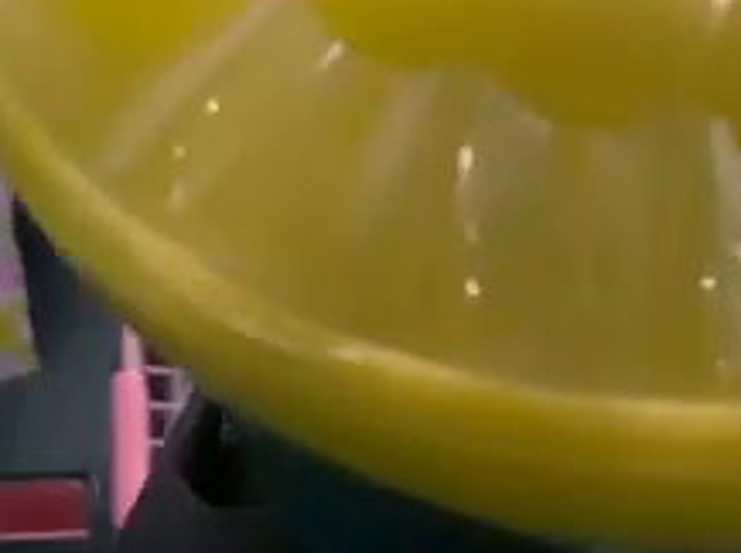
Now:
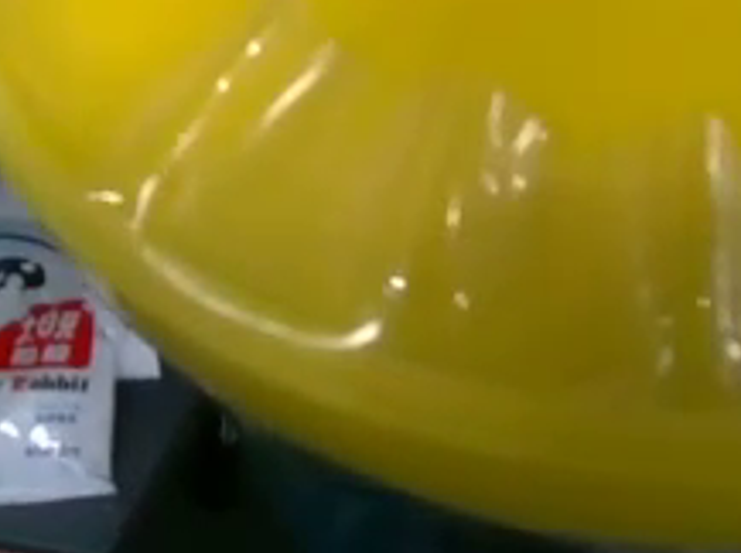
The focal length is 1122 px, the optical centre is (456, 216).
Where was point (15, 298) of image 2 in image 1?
out of view
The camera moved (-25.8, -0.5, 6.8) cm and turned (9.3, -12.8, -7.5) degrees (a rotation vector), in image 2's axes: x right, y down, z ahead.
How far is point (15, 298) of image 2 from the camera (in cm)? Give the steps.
Match in image 1: out of view, so can't triangulate
Depth by eye ≈ 67.0 cm
